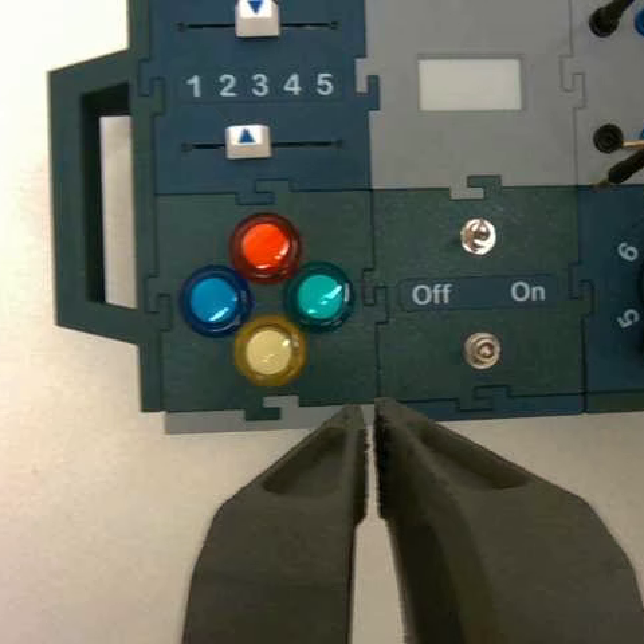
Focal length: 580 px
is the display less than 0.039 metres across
yes
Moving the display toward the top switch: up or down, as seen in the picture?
down
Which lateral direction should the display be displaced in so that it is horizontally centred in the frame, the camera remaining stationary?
left
